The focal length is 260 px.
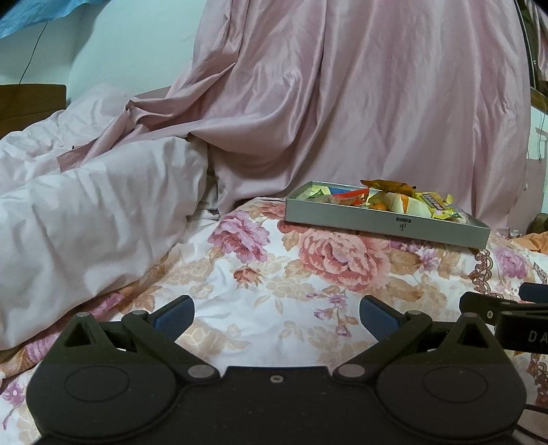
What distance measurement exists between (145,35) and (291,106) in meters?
0.764

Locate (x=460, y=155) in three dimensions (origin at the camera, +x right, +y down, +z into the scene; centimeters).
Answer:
(54.2, -23.7, 58.6)

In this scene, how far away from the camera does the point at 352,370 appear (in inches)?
2.36

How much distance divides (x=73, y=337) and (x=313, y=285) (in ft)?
1.035

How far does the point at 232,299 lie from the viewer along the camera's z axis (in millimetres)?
308

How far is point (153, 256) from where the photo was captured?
31.4 cm

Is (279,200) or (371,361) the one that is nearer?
(371,361)

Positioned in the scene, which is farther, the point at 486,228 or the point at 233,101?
the point at 233,101

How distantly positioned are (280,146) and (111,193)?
36.8cm

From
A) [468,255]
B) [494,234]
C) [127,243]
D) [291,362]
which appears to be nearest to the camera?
[291,362]

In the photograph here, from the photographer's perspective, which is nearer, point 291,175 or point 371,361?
point 371,361

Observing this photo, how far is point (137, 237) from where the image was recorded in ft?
0.942

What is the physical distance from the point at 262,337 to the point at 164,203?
0.765 ft

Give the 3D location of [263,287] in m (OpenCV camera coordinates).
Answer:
(-0.018, 0.070, 0.341)

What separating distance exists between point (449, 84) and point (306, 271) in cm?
64.1

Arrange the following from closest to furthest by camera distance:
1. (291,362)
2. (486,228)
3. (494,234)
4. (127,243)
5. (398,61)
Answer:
(291,362), (127,243), (486,228), (494,234), (398,61)

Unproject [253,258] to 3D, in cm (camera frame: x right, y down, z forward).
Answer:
(-3.6, 3.5, 39.6)

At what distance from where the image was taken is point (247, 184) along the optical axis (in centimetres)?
54.1

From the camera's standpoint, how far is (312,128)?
0.555 meters

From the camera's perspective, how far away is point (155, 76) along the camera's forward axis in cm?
73.0

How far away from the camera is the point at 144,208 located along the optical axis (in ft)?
1.007

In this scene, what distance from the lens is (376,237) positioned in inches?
14.74

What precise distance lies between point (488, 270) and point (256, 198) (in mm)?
481
